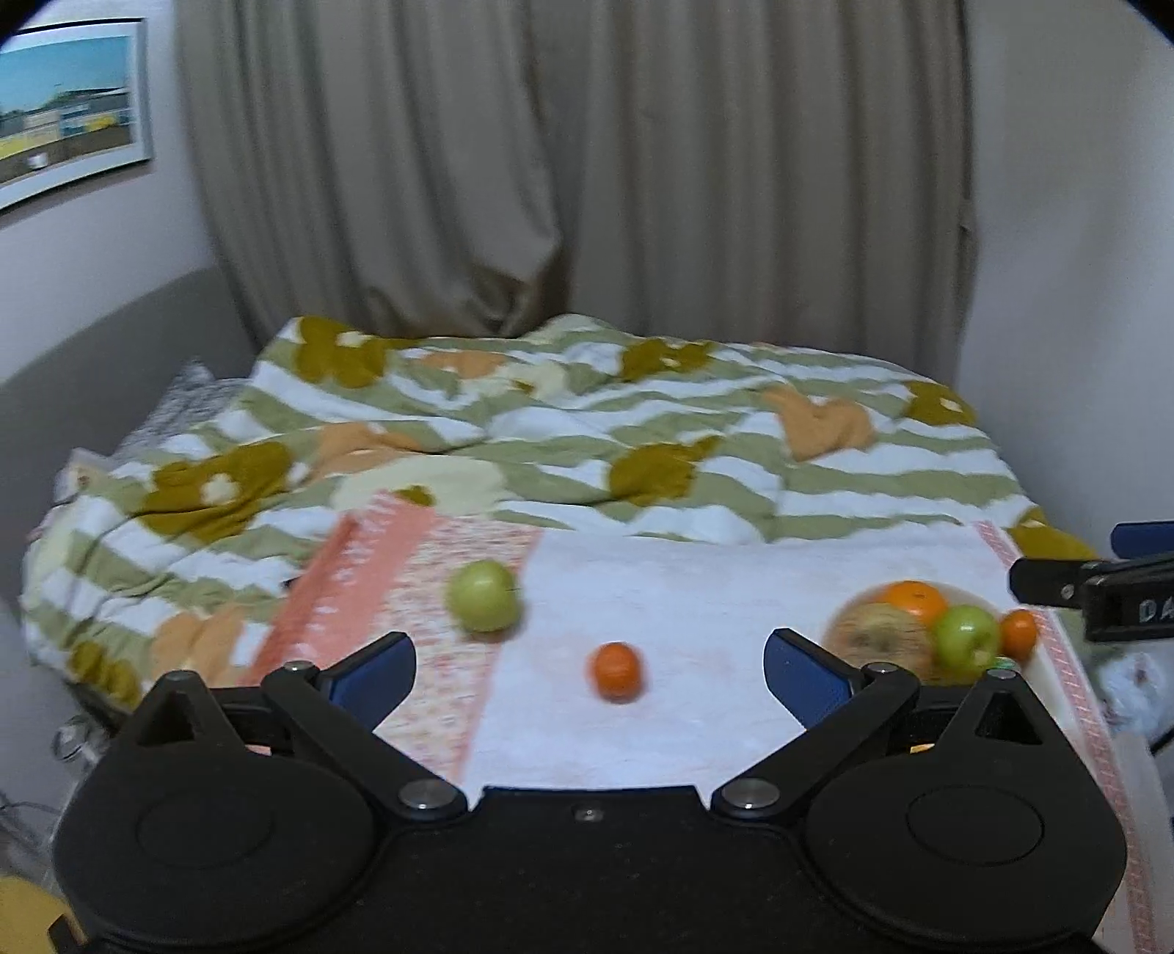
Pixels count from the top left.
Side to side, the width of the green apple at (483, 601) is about 0.05 m.
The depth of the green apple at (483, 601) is 0.39 m.
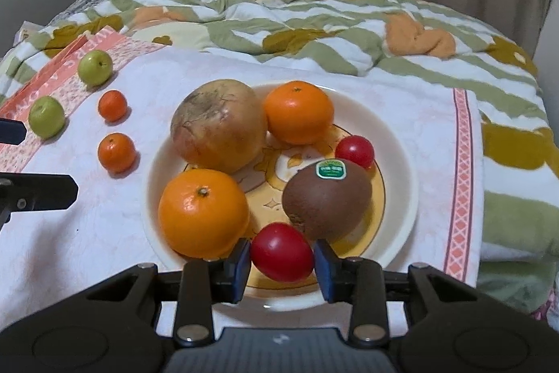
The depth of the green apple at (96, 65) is 0.35 m.
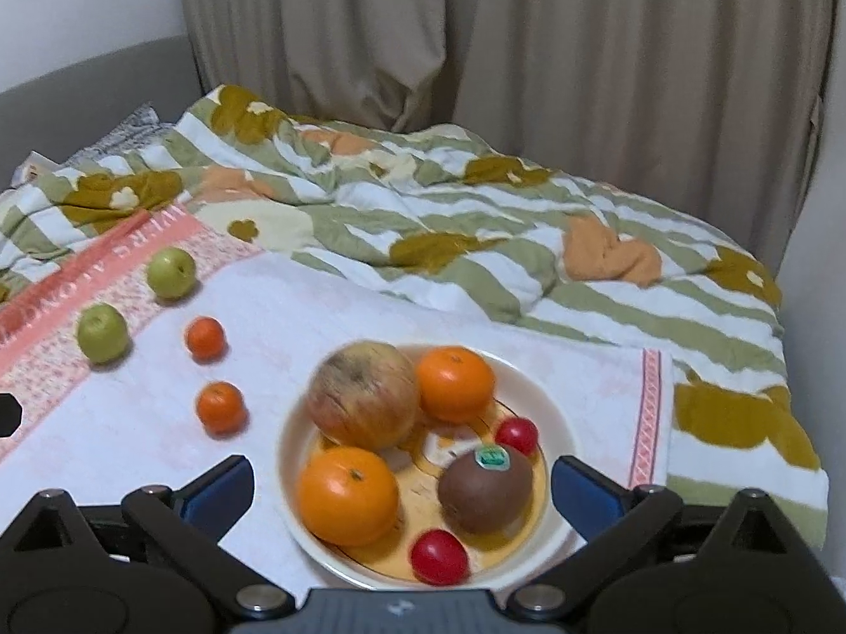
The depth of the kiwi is 0.26 m.
